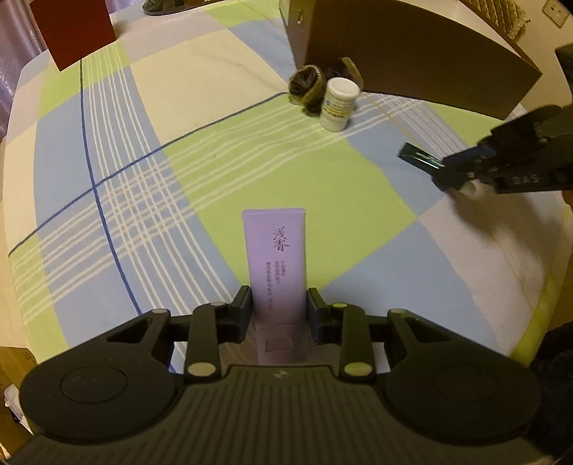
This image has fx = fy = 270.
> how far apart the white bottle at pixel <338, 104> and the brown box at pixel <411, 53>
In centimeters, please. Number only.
11.1
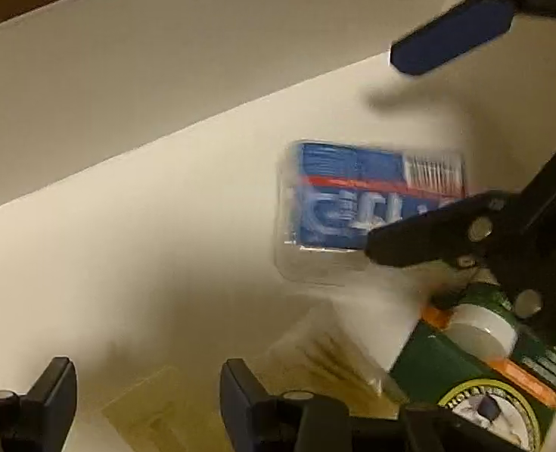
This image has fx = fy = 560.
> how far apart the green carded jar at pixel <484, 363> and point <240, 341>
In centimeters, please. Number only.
11.3
